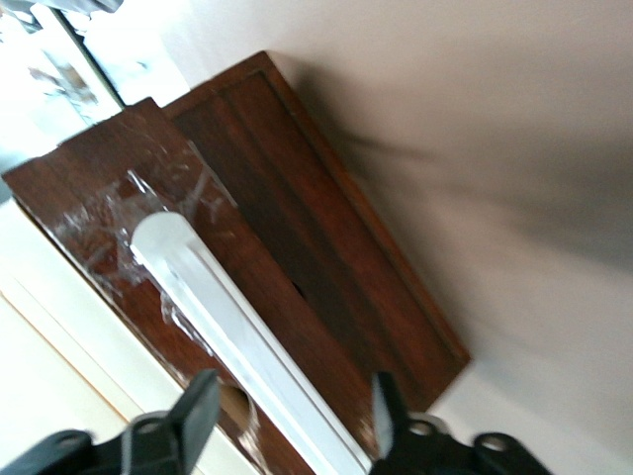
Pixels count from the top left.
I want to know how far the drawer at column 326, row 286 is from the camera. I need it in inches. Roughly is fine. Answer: 14 in or so.
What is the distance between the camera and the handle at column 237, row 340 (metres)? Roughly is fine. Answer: Roughly 0.22 m from the viewpoint.
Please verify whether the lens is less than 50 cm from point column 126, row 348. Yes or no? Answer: Yes.
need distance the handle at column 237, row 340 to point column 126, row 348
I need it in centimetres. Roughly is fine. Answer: Just about 11 cm.
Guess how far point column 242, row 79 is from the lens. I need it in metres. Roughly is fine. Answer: Looks like 0.32 m.
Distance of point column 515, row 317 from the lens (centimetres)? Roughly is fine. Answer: I'd say 29 cm.
